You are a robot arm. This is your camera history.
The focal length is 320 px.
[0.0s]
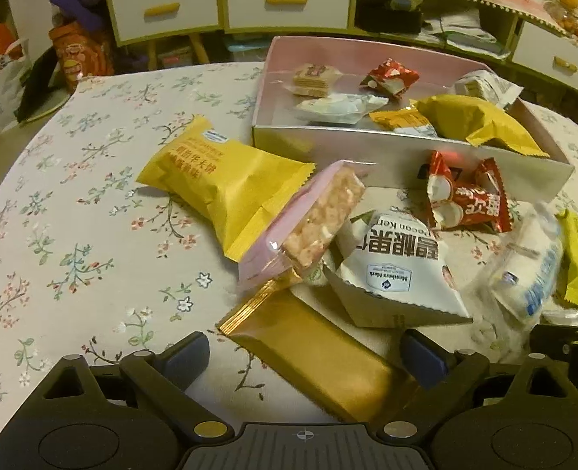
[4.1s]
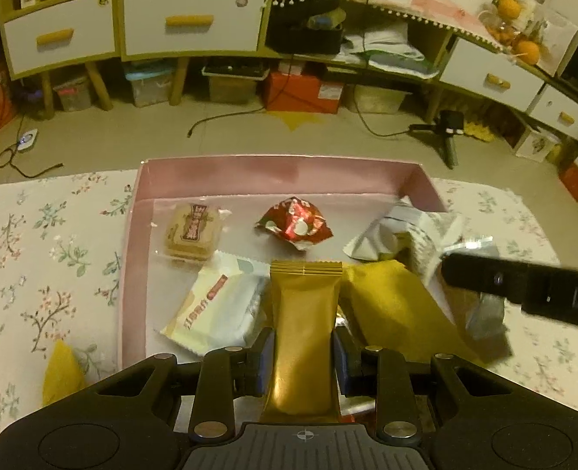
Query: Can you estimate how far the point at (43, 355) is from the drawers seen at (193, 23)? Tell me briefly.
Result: Looks like 828 millimeters.
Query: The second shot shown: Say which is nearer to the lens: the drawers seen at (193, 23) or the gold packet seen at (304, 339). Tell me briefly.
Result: That would be the gold packet.
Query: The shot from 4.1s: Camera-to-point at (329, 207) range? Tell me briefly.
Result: The camera is 301 millimeters from the point at (329, 207).
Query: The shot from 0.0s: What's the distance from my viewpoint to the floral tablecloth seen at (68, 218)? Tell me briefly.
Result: About 221 millimeters from the camera.
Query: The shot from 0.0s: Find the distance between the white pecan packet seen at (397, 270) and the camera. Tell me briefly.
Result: Roughly 133 millimeters.
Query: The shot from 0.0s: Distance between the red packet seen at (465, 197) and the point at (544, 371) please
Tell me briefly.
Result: Just about 134 millimeters.
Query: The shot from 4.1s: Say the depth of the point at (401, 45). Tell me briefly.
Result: Roughly 842 millimeters from the viewpoint.
